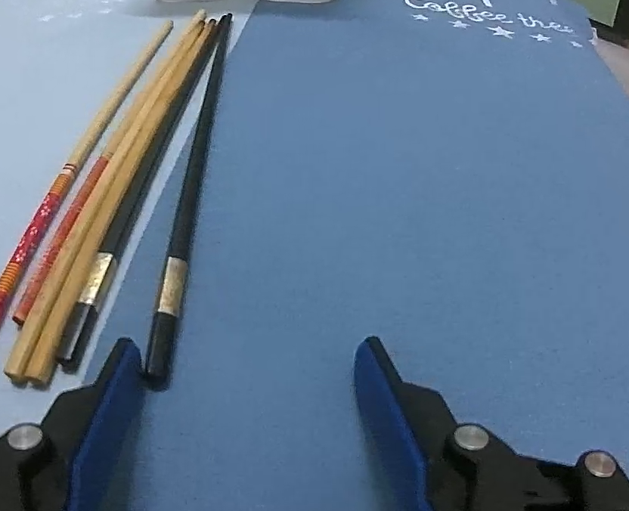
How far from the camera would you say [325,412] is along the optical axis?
121 mm

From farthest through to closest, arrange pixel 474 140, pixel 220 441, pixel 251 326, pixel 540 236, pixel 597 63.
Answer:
pixel 597 63 → pixel 474 140 → pixel 540 236 → pixel 251 326 → pixel 220 441

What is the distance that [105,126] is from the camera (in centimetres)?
19.9

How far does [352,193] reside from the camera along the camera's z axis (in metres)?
0.171

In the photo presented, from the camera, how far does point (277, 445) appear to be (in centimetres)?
11.4

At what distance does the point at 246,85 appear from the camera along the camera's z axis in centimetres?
21.8

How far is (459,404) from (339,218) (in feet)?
0.250

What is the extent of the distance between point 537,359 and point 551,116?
5.53 inches

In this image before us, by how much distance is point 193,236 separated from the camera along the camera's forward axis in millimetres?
156

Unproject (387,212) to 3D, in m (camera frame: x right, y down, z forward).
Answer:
(0.026, -0.015, 0.166)

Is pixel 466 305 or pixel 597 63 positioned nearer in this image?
pixel 466 305

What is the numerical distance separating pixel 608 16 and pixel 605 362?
1915 millimetres

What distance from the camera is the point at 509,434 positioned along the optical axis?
0.381 ft

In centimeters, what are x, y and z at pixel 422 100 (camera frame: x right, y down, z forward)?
(5.4, -7.4, 21.1)

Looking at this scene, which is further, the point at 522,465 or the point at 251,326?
the point at 251,326

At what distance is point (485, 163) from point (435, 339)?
0.287 ft

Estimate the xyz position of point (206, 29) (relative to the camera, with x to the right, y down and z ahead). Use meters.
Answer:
(-0.062, -0.137, 0.253)

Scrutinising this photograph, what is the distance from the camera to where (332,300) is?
0.469 feet

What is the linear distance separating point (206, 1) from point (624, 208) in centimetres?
29.5

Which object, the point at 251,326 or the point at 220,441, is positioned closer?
the point at 220,441

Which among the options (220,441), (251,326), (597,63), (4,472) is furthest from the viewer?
(597,63)

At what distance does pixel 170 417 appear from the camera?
4.62 inches

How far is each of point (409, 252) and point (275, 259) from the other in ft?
0.148
